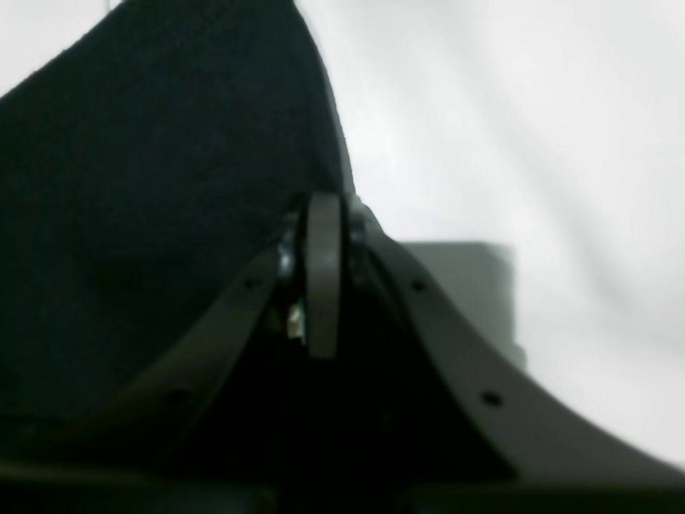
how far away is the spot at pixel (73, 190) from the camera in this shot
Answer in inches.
roughly 5.3 in

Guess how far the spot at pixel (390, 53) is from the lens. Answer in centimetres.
roughly 11.9 cm

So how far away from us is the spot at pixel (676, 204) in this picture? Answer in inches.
roughly 4.4 in

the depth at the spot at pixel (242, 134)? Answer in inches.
roughly 4.9 in

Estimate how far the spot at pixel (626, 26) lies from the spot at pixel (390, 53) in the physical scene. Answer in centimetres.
roughly 6.6 cm

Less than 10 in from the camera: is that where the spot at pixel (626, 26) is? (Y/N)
Y

